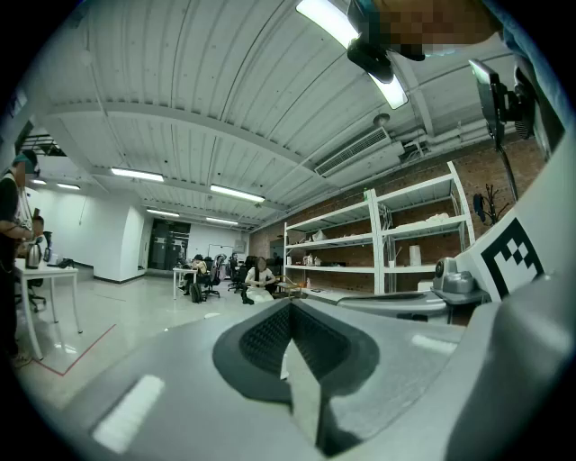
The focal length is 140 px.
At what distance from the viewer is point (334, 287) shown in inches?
96.97

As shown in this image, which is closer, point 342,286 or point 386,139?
point 386,139

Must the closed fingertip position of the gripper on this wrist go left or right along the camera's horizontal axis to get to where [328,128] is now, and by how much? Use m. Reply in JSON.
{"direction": "right", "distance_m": 0.511}

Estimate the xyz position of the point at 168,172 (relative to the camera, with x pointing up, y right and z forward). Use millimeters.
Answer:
(1319, -2673, 2253)

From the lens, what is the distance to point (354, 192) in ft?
7.861

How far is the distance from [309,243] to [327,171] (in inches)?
49.27

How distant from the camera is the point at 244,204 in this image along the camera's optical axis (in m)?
4.236

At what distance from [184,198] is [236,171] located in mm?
2458

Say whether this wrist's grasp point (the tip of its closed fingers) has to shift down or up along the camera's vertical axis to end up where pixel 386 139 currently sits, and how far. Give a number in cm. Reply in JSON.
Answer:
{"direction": "up", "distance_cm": 121.0}

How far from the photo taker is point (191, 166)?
7.225 feet

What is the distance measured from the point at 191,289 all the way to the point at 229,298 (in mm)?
1045

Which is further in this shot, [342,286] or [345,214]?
[342,286]

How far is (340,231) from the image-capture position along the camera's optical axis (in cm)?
251.6

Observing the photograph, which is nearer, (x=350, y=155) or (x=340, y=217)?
(x=350, y=155)

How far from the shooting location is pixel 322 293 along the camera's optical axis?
1.957m

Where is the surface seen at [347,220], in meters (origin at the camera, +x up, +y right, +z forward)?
(0.219, 1.017, 2.310)

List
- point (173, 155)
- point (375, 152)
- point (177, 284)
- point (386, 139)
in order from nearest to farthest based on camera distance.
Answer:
point (386, 139)
point (375, 152)
point (173, 155)
point (177, 284)

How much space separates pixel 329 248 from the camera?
2.688 meters

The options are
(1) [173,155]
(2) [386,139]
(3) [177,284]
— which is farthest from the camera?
(3) [177,284]

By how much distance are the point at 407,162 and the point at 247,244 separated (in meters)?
6.012

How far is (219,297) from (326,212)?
3.495 metres

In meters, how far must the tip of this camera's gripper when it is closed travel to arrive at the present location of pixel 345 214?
2.131

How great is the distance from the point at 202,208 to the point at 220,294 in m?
3.105

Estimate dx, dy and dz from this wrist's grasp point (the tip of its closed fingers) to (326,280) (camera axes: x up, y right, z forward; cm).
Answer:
(-93.5, 72.2, 255.0)

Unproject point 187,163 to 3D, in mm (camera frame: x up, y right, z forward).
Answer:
(1346, -2003, 2113)

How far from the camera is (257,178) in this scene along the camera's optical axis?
281.0 cm

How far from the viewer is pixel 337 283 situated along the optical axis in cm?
244.5
